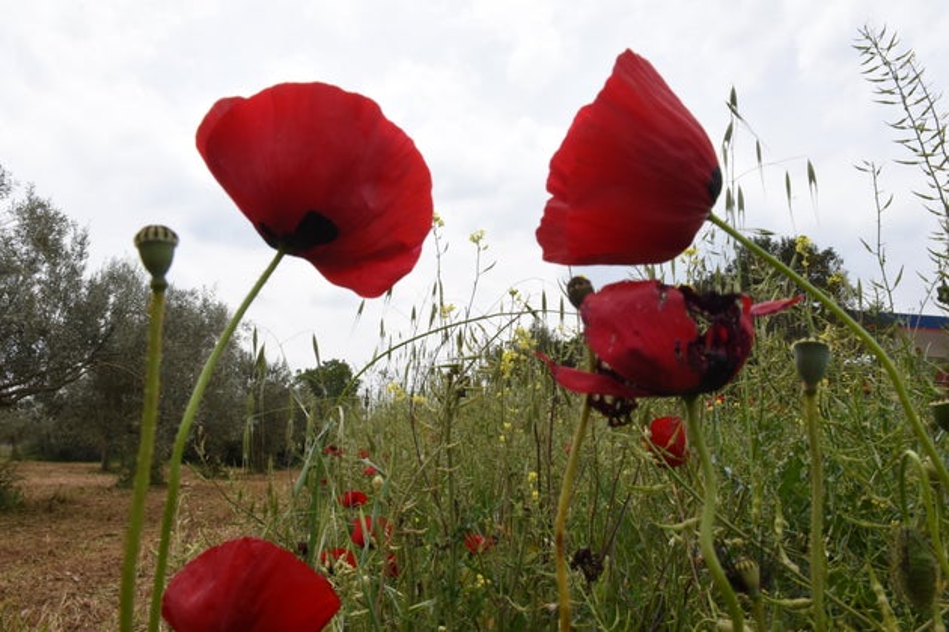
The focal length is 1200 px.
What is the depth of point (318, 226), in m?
0.366
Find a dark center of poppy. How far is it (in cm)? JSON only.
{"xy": [302, 233], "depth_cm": 36.5}
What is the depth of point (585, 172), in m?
0.329
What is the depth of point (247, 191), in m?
0.359
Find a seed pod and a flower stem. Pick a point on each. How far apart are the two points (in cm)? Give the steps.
Seed pod: at (157, 252), depth ≈ 26.9 cm
Flower stem: at (710, 513), depth ≈ 28.6 cm
Gap in the image plane ≈ 14.1 cm
Depth gap = 28.6 - 26.9 = 1.7 cm
Distance = sqrt(gap in the image plane^2 + depth gap^2) = sqrt(14.1^2 + 1.7^2) = 14.2 cm
